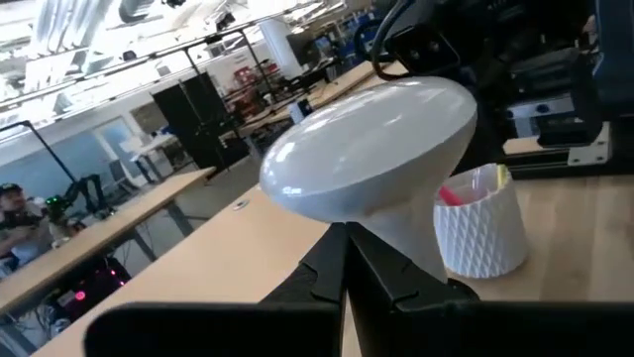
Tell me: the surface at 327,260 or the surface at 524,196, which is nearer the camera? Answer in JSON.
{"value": "surface at 327,260"}
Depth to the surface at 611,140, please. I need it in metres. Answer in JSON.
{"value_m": 0.509}
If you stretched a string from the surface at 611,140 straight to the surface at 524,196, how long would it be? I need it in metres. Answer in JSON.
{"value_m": 0.154}
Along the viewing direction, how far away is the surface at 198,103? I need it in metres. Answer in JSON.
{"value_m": 3.670}
